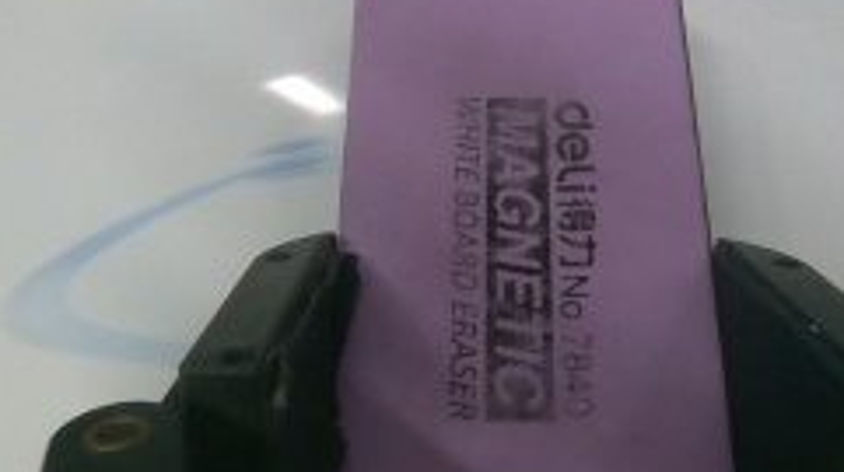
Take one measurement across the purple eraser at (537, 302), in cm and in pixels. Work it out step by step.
Actual span ≈ 4.0 cm
Opposite edges: (358, 302), (712, 302)
Span in pixels = 712 - 358 = 354 px
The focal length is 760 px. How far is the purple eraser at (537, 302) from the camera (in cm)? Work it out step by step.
Depth = focal length * actual span / span in pixels = 760 * 4.0 / 354 = 8.6 cm
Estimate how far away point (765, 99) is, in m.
0.14
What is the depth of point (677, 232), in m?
0.09
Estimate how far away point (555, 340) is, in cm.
8.5
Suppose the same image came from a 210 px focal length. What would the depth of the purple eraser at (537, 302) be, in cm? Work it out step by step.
Depth = focal length * actual span / span in pixels = 210 * 4.0 / 354 = 2.4 cm
